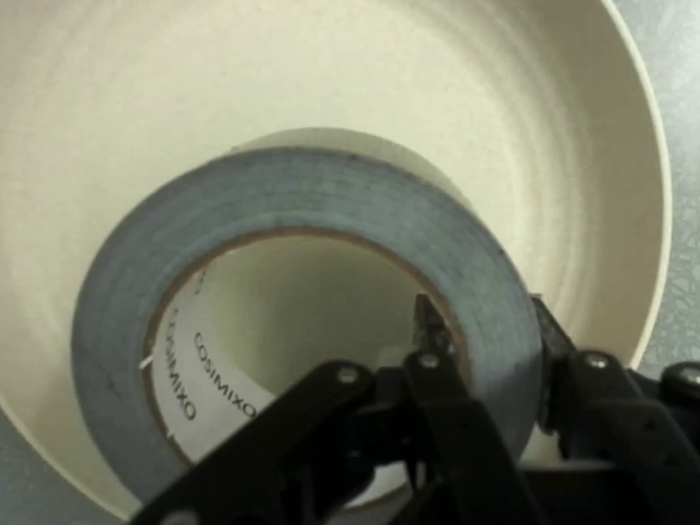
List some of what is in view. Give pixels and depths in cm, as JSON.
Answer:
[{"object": "tape", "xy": [308, 184], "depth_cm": 13.0}]

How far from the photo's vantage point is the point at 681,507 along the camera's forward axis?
0.075 m

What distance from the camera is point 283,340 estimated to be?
0.230m

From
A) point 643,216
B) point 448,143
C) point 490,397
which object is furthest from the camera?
point 448,143

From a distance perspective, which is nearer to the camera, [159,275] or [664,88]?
[159,275]

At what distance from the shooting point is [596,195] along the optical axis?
0.195 meters

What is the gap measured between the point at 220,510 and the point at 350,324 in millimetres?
142

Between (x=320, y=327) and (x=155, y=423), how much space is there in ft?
0.297

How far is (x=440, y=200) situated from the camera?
0.423 ft

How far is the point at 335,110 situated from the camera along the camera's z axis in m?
0.214

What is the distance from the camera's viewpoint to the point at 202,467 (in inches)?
3.72

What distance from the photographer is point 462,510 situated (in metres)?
0.076

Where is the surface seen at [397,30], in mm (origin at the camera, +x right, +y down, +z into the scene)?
(17, -84, 206)

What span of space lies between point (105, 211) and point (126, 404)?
0.366 feet

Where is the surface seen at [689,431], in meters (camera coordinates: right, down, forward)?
(0.068, 0.034, 0.111)

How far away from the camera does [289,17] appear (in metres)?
0.210

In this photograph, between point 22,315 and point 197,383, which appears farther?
point 22,315

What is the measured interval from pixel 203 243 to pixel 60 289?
132 millimetres
